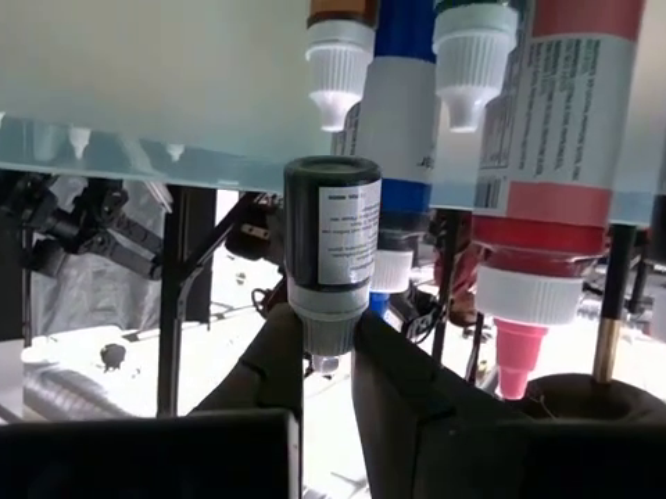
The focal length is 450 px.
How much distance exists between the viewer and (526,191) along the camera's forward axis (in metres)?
0.120

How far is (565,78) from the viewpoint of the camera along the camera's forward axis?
11.5cm

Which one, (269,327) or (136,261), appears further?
(136,261)

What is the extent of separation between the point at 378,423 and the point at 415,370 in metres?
0.014

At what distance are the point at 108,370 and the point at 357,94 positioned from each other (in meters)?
2.432

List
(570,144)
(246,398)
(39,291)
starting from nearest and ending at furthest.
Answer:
(246,398) < (570,144) < (39,291)

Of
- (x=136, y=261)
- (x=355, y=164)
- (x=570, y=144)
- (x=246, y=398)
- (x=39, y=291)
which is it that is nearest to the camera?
(x=246, y=398)

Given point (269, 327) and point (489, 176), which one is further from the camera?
point (489, 176)

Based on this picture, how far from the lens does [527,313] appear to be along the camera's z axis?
0.409 ft

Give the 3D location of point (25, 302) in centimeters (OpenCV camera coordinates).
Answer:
(-139.3, 24.3, 191.5)

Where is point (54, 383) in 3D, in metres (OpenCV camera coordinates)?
(-1.310, 0.632, 1.997)

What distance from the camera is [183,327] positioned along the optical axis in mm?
810

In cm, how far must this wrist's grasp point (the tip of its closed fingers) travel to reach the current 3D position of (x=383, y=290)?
4.2

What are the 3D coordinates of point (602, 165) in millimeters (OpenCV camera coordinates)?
(66, -21, 115)

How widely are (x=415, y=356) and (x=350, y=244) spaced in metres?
0.023

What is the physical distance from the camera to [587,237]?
0.386ft

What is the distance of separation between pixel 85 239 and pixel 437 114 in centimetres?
85.8

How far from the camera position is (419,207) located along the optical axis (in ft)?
0.457

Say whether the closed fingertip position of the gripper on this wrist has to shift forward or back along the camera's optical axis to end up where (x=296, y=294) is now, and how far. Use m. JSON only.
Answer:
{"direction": "back", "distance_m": 0.019}

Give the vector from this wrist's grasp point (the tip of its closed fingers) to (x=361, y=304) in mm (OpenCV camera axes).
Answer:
(4, -9, -18)

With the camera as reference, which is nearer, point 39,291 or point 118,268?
point 39,291

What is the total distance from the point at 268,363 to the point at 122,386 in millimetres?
2483

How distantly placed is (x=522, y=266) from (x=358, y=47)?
0.071 meters

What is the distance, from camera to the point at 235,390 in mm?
65

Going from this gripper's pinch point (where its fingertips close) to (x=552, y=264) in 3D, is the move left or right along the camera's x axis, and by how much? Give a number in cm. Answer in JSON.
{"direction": "right", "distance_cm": 5.6}

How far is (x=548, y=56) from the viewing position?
0.117 m

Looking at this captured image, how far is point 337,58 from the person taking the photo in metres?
0.111
